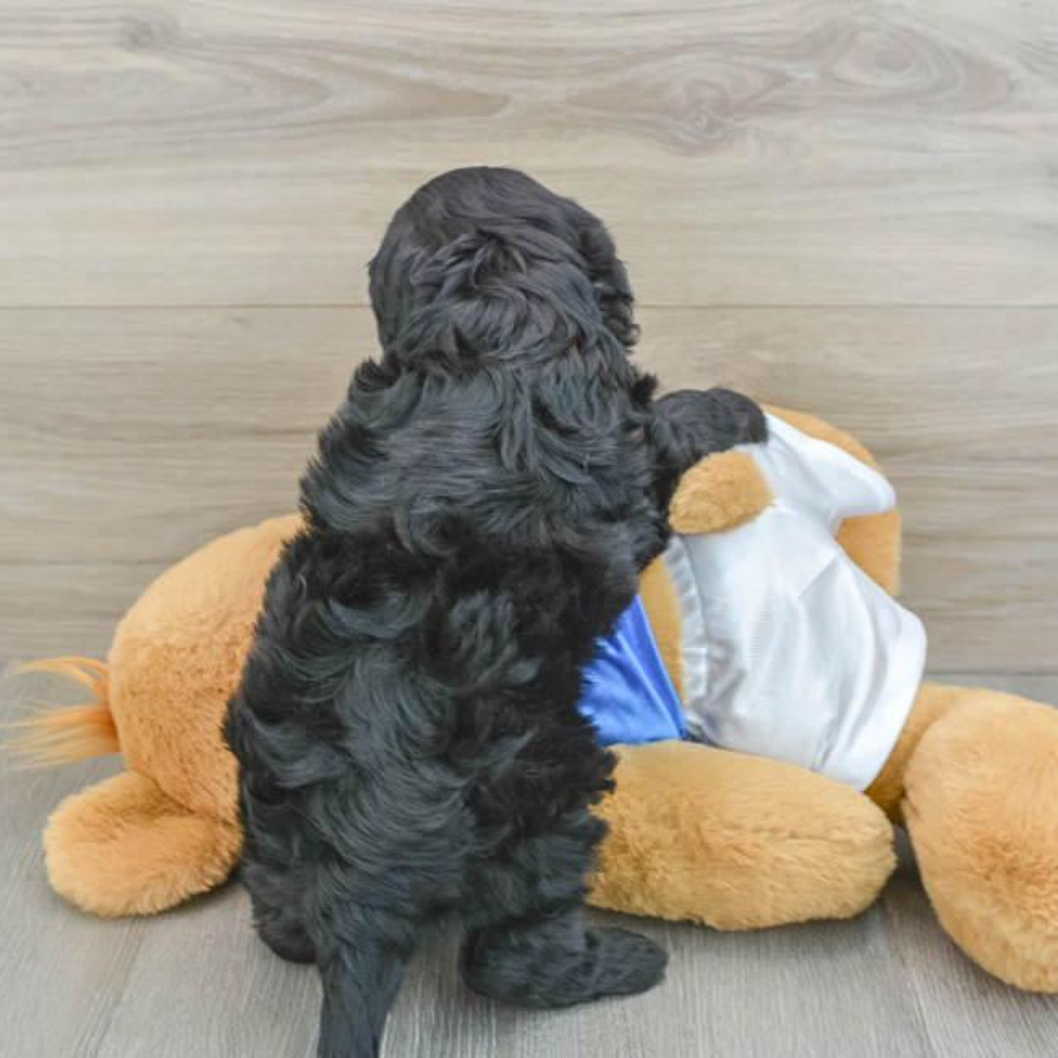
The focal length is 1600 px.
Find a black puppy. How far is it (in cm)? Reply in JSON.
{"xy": [459, 616], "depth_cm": 53.7}
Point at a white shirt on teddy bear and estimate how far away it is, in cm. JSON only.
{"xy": [796, 622], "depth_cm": 62.9}
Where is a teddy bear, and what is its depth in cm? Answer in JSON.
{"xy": [691, 725], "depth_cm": 65.1}
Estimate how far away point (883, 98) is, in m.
0.71
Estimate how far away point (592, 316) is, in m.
0.55
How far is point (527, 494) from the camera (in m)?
0.54
